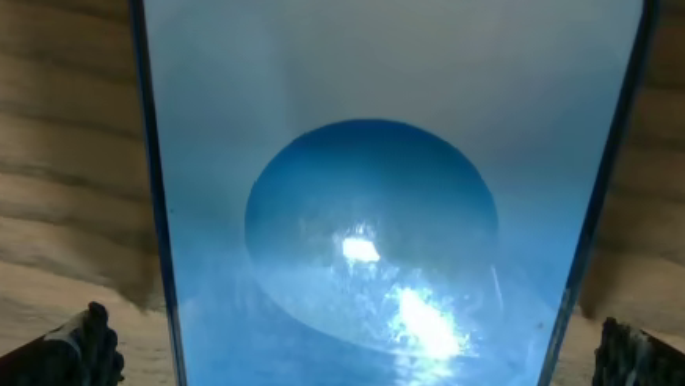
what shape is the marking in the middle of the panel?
it's a rounded oval.

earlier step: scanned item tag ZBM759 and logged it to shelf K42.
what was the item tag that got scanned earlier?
ZBM759

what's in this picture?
a glossy, flat panel with a dark edge and bright glare on it lies on a wooden surface, with dark gripper tips at the bottom corners.

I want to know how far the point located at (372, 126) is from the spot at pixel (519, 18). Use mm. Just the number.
27

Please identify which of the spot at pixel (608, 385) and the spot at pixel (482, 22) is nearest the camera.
spot at pixel (482, 22)

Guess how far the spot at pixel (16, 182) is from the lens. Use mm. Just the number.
98

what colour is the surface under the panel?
it's brown.

